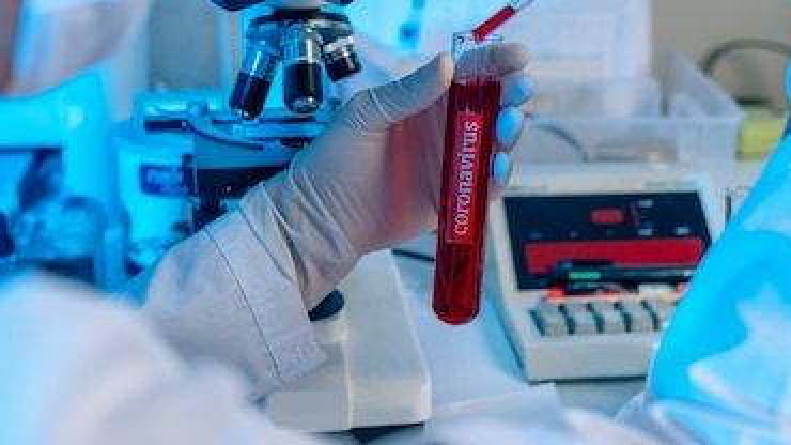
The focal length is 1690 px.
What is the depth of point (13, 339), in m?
0.566
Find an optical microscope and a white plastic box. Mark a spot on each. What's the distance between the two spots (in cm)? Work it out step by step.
Optical microscope: pixel (255, 140), depth ≈ 91.4 cm
White plastic box: pixel (636, 120), depth ≈ 110.4 cm
Difference across the image ≈ 23.8 cm
Depth difference = 110.4 − 91.4 = 19.0 cm
Straight-line distance = √(difference across the image² + depth difference²) = √(23.8² + 19.0²) = 30.5 cm
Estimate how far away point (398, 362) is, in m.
0.891
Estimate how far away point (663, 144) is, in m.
1.107
